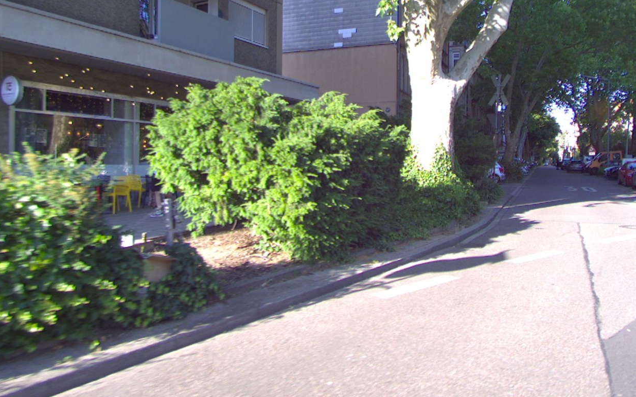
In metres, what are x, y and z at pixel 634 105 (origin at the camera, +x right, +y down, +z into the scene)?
(27.47, -7.78, 43.79)

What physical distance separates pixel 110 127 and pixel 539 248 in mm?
11057

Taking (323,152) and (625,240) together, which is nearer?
(323,152)

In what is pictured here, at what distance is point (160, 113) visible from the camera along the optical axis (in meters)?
7.25

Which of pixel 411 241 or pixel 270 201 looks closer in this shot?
pixel 270 201

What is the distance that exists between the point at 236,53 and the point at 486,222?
33.5 ft

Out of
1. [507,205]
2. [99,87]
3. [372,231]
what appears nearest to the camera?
[372,231]

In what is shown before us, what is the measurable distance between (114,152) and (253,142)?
8.98 m

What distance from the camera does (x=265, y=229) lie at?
6798 mm

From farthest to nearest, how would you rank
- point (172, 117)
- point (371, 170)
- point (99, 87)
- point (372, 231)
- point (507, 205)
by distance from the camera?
point (507, 205)
point (99, 87)
point (372, 231)
point (371, 170)
point (172, 117)

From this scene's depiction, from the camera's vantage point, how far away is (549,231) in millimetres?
10464

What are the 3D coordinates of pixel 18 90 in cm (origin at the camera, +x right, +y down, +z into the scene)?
(-689, -241, 1166)

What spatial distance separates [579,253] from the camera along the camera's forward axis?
8.06 meters

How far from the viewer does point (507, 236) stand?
32.5ft

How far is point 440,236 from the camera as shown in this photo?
9.43 meters

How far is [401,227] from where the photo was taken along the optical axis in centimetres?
913

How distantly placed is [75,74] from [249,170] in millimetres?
8034

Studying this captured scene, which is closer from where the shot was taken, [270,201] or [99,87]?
[270,201]

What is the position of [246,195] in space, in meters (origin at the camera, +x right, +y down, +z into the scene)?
(-0.94, -0.04, 6.82)

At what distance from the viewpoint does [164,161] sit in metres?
7.09

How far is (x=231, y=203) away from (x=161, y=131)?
1.44 meters

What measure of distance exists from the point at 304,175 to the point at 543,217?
870 centimetres

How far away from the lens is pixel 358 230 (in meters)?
7.54
